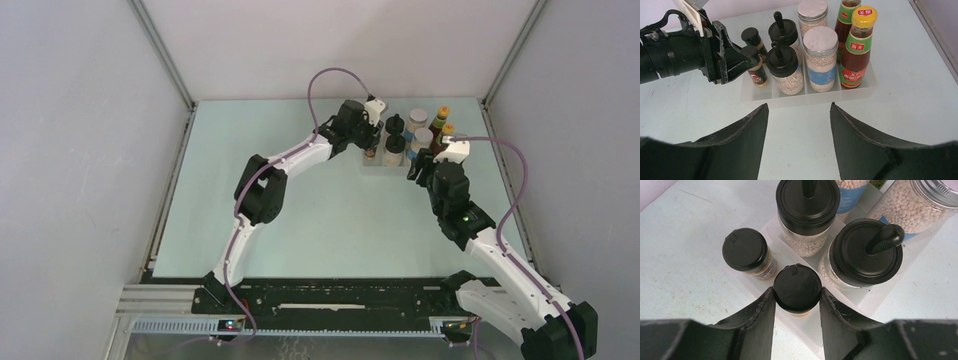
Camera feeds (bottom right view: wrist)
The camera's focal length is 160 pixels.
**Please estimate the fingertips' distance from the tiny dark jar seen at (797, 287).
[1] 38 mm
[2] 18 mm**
[2] 18 mm

